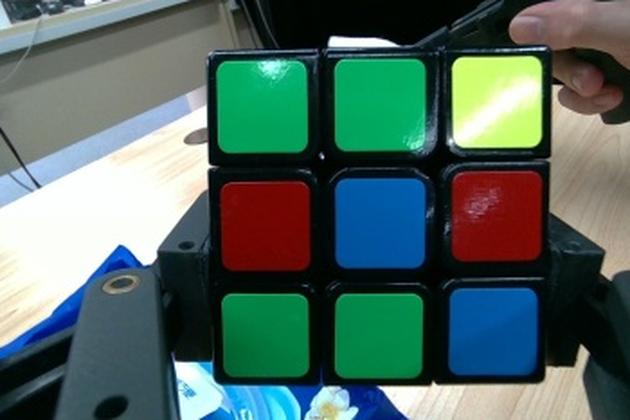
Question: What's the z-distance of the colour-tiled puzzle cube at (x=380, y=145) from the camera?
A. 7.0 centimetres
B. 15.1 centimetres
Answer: A.

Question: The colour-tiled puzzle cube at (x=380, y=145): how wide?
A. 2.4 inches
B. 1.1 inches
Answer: A.

